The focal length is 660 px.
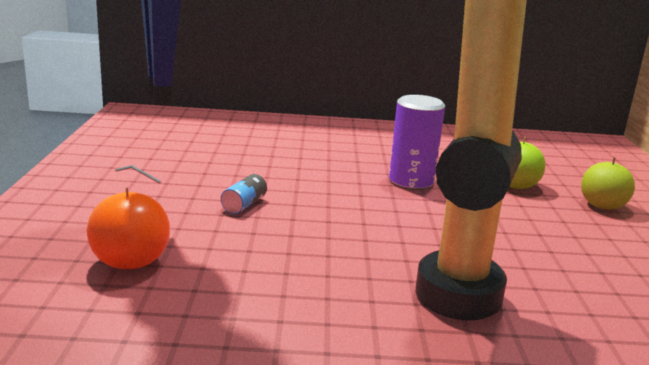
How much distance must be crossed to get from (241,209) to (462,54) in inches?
13.98

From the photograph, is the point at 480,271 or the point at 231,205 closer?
the point at 480,271

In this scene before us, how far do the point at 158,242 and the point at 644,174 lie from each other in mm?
786

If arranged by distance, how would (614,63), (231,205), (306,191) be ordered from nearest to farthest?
(231,205), (306,191), (614,63)

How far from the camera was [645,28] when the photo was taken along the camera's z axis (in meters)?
1.175

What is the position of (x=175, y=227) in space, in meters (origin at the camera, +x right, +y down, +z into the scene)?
(-0.175, 0.053, 0.781)

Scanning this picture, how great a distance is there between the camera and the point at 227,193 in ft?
2.682

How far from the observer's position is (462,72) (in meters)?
0.584

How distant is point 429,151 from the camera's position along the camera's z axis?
2.998 feet

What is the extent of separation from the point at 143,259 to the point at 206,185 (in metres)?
0.253

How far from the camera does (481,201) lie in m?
0.595

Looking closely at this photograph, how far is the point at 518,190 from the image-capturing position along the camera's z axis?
95.8cm

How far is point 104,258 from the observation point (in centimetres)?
65.8

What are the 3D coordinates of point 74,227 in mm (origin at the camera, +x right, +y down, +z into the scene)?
(-288, 52, 764)

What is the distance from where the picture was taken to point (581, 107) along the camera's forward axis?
1231 millimetres

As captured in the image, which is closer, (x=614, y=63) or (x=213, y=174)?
(x=213, y=174)

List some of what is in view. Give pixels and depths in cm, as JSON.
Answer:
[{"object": "hex key", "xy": [139, 170], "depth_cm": 93.0}, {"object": "can", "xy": [416, 141], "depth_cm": 90.5}, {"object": "battery", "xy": [243, 193], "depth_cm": 81.7}]

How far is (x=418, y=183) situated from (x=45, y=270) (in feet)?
1.622
